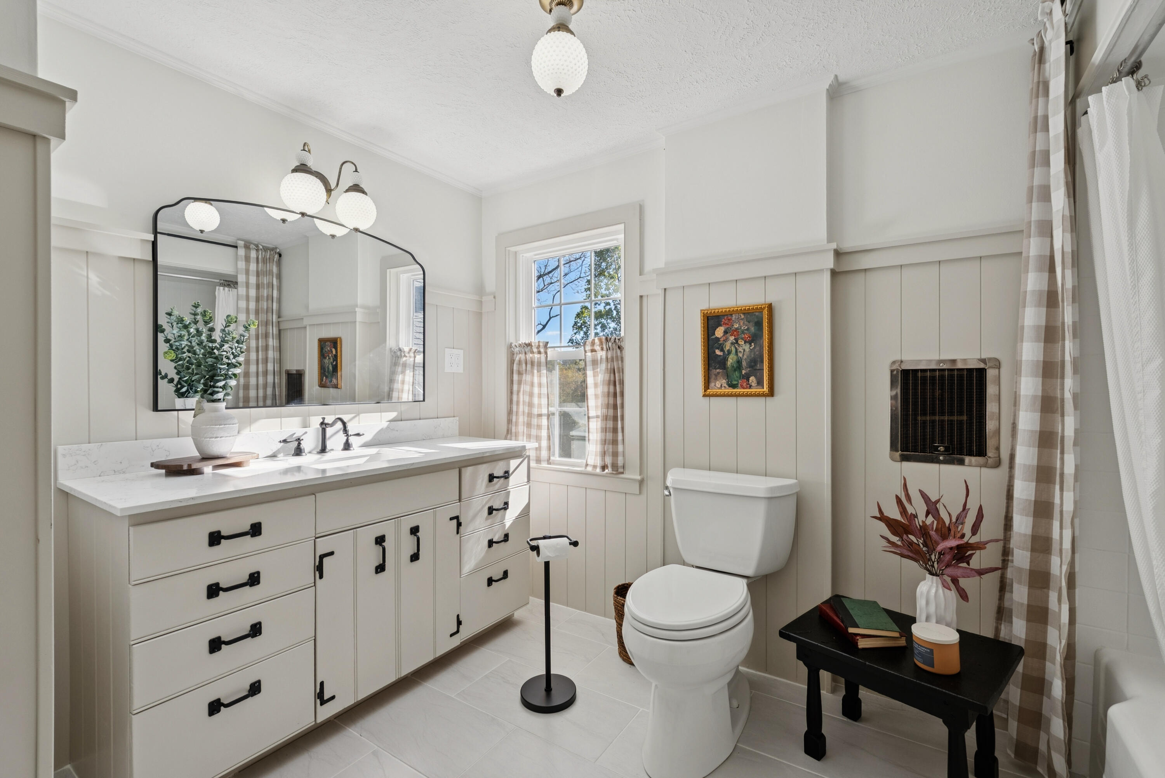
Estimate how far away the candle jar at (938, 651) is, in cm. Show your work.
Opposite edges: (935, 623), (935, 673)
Physical span ≈ 13.5 cm
Span in pixels = 673 - 623 = 50 px
Focal length ≈ 520 px
Distance from the camera = focal length · physical span / span in pixels = 520 · 13.5 / 50 = 140.4 cm
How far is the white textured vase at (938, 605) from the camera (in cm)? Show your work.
Opposite edges: (936, 576), (936, 623)
Physical span ≈ 13.8 cm
Span in pixels = 623 - 576 = 47 px
Distance from the camera = focal length · physical span / span in pixels = 520 · 13.8 / 47 = 152.7 cm
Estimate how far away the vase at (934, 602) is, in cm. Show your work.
Opposite edges: (936, 576), (936, 623)
Physical span ≈ 13.8 cm
Span in pixels = 623 - 576 = 47 px
Distance from the camera = focal length · physical span / span in pixels = 520 · 13.8 / 47 = 152.7 cm
